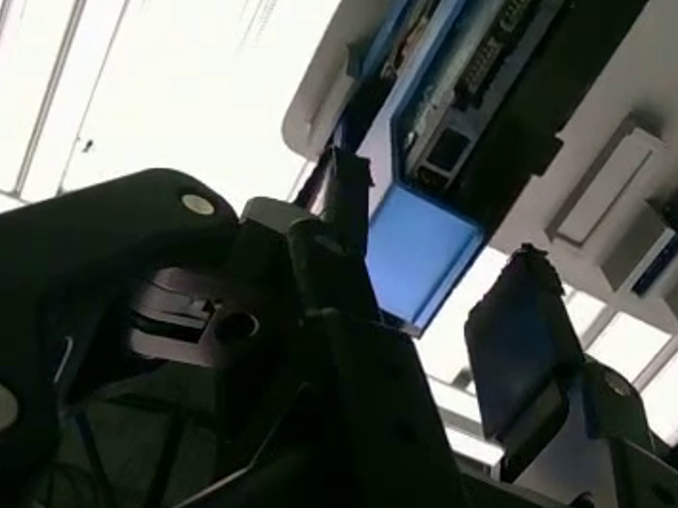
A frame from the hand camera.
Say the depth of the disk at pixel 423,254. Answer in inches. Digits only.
6.1

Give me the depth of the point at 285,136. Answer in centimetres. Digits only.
30.7

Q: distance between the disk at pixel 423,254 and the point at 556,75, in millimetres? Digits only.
43

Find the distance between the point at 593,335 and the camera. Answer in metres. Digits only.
0.354

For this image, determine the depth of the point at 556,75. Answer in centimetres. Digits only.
14.1

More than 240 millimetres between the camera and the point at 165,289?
no

